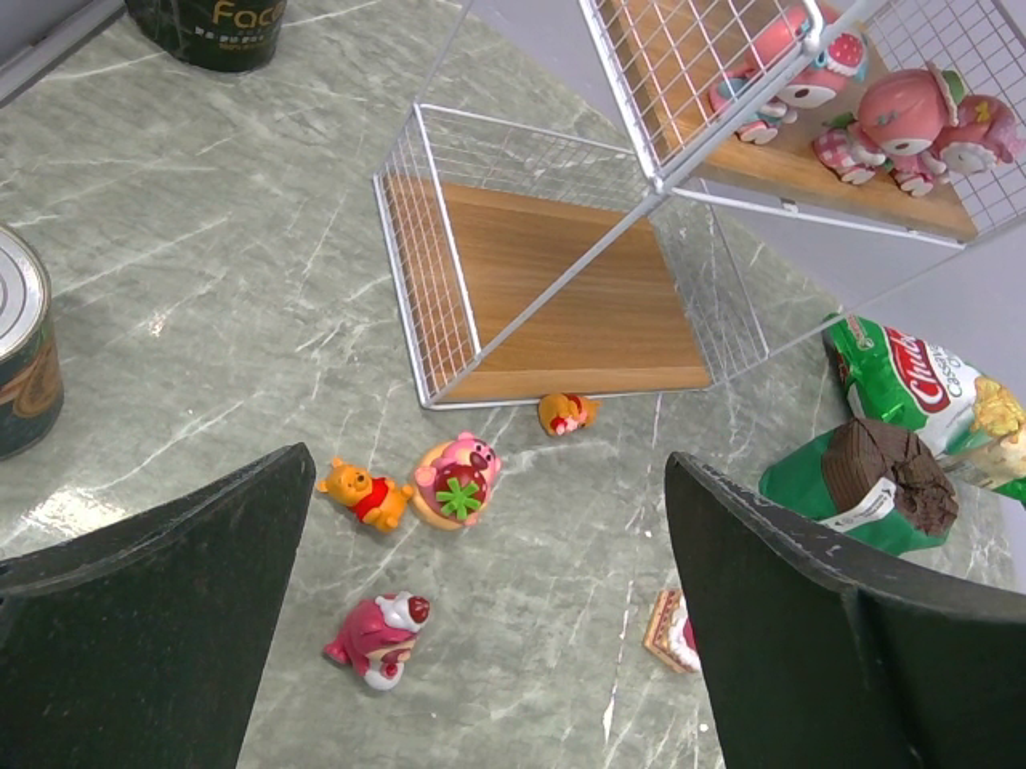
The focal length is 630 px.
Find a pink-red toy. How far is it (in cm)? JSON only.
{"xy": [375, 640], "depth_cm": 31.4}
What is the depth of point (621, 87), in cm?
26.7
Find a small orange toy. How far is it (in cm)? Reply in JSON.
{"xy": [372, 497], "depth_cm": 36.9}
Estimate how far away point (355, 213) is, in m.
0.471
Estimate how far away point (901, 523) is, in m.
0.483
